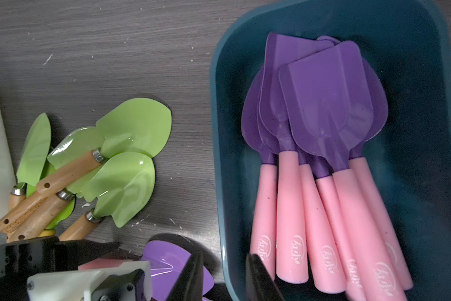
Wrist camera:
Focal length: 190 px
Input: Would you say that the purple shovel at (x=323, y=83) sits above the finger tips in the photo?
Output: Yes.
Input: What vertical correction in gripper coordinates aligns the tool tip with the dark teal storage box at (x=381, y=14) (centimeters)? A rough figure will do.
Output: The up/down offset of the dark teal storage box at (x=381, y=14) from the tool axis, in the gripper frame, is 11 centimeters up.
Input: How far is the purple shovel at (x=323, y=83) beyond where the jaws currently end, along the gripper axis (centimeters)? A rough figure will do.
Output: The purple shovel at (x=323, y=83) is 12 centimeters ahead.
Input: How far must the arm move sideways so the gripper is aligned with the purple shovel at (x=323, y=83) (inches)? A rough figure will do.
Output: Probably 3 inches right.
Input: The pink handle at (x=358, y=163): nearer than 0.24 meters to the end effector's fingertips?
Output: yes
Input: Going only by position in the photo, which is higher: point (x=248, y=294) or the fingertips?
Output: The fingertips are higher in the photo.
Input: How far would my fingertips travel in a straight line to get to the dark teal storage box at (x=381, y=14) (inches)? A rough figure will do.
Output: About 8 inches from the dark teal storage box at (x=381, y=14).
